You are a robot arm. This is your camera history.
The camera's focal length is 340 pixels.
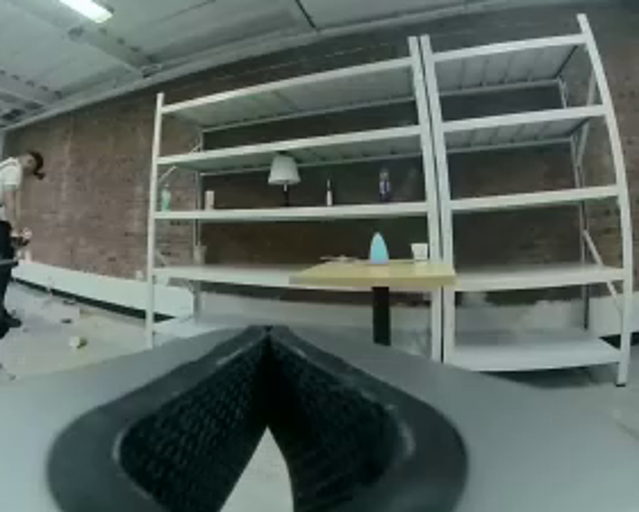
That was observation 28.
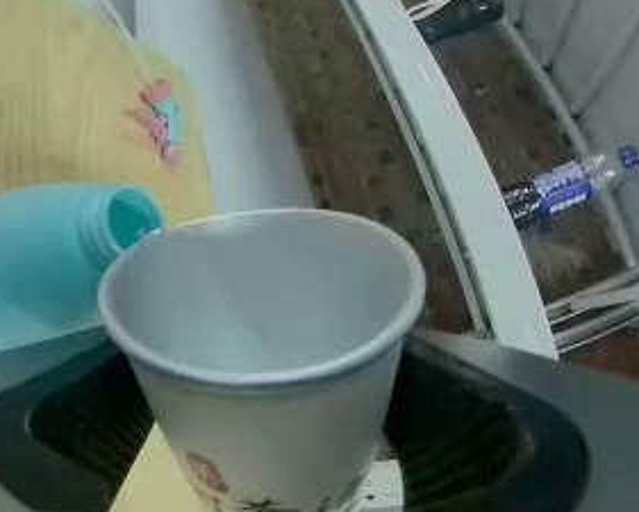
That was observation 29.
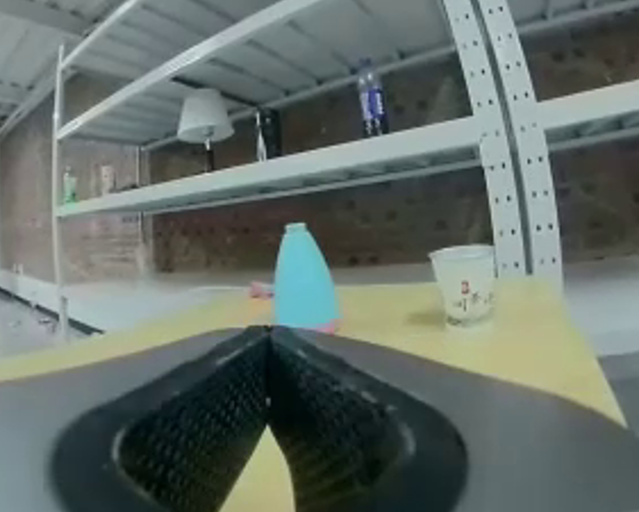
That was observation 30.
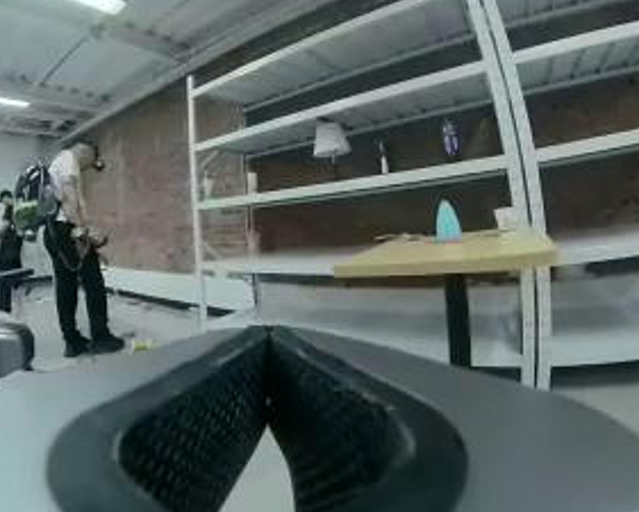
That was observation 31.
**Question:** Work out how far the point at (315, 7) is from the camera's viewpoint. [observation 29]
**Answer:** 1.12 metres

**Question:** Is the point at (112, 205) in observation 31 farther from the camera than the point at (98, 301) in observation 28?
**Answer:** Yes

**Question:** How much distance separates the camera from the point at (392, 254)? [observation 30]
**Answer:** 1.40 metres

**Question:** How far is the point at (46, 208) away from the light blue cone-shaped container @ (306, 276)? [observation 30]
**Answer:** 3.87 metres

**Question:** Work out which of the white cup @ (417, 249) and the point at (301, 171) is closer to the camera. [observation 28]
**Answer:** The white cup @ (417, 249)

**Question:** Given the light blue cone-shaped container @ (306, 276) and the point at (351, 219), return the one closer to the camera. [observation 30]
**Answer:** The light blue cone-shaped container @ (306, 276)

